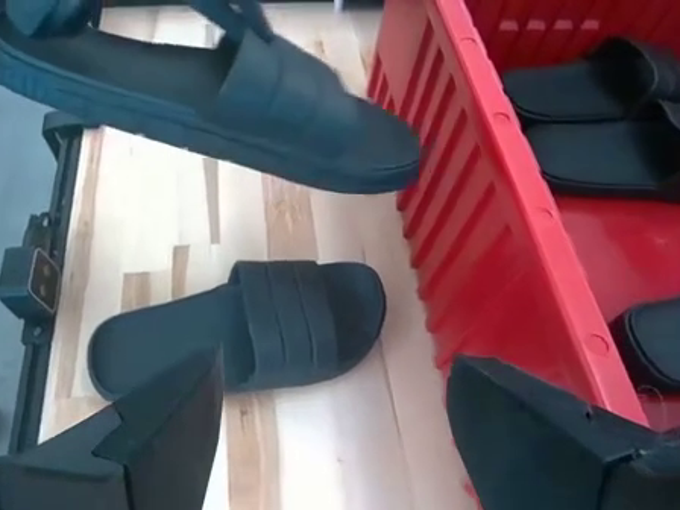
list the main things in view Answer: dark slide sandals, red plastic bin, wooden tabletop, gripper fingers
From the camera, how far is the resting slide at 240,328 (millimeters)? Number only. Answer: 381
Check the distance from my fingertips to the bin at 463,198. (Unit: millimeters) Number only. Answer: 246
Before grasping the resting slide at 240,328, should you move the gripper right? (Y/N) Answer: N
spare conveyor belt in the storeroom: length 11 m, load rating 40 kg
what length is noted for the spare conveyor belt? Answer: 11 m
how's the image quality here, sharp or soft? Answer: It's a bit soft and grainy, but the main objects are easy to make out.
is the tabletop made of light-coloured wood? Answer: yes, light wood
